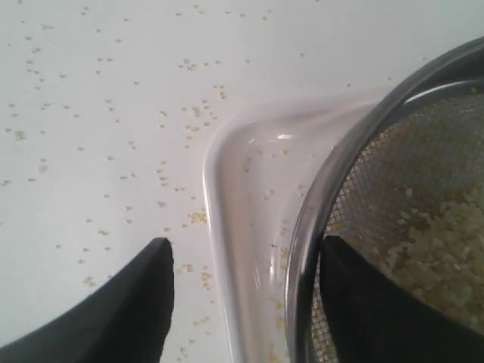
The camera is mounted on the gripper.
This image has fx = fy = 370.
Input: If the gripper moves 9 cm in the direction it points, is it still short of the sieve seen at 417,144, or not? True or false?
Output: false
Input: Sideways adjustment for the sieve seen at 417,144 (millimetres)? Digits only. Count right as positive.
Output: 79
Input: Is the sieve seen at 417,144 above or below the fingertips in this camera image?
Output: above
